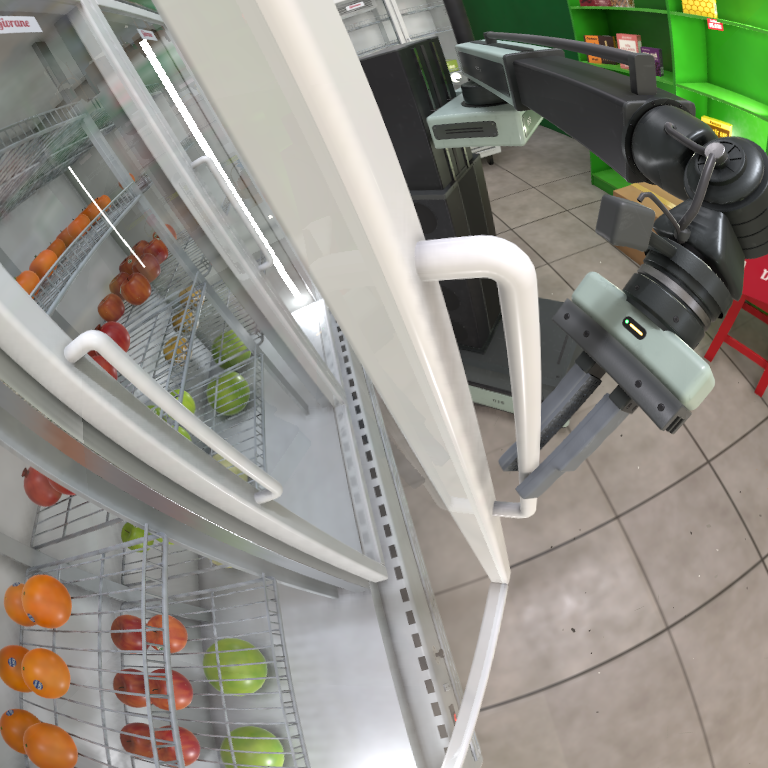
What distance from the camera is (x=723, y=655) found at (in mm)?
665

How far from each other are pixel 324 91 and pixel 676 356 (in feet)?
0.708

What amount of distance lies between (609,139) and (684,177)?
112 mm

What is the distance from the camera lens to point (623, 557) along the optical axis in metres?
1.027

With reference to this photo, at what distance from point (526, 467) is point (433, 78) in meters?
0.987

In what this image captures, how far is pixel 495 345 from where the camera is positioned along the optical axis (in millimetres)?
1400

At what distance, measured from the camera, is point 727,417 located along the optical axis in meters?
1.119

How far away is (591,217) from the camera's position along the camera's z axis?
2094 millimetres

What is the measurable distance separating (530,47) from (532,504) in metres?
0.678

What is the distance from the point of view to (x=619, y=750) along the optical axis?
63.1 centimetres

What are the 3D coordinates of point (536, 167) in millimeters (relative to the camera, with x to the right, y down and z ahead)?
(1276, -1812, 2697)

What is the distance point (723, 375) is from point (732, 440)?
321mm

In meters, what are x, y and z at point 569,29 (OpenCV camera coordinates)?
(1.520, -2.904, 1.927)

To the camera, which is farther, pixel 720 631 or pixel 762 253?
pixel 720 631

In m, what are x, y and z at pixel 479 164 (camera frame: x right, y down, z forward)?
(0.300, -0.689, 1.048)

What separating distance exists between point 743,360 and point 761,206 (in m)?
1.776

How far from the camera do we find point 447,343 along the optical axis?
0.181 metres

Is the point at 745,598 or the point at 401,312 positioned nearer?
the point at 401,312

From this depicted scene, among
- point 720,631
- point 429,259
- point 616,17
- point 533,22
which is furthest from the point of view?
point 533,22

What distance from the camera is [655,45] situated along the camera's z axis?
3.886 feet

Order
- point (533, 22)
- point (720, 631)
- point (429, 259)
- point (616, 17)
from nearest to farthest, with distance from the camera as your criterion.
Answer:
1. point (429, 259)
2. point (720, 631)
3. point (616, 17)
4. point (533, 22)

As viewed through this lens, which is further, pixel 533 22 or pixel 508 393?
pixel 533 22

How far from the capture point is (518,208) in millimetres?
2384
